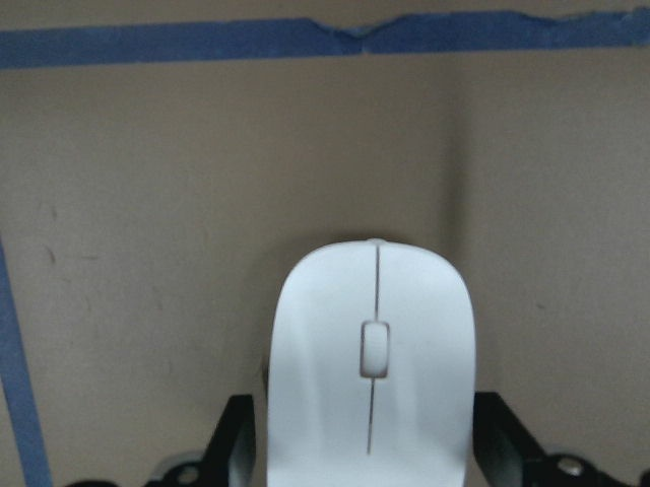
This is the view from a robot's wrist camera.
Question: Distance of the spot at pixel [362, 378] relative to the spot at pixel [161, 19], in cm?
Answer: 11.2

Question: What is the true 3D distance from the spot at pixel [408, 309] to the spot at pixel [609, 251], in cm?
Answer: 6.5

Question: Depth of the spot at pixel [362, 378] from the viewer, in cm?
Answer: 13.0

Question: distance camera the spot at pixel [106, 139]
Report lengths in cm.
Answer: 13.5

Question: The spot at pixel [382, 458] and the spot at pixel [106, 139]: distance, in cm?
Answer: 12.1

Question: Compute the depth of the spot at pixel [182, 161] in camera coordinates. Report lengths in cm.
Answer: 13.6

